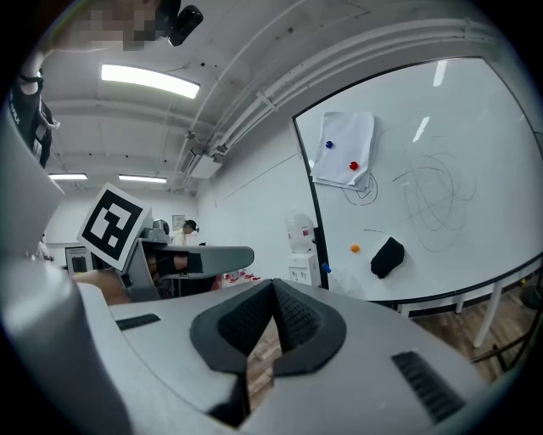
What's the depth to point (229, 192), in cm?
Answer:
290.8 cm
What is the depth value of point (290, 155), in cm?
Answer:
177.6 cm
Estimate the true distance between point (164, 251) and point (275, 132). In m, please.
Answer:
2.396 m
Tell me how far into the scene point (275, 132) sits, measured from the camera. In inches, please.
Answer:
77.8 in
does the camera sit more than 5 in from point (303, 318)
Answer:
nope
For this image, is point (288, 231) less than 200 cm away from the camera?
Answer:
yep
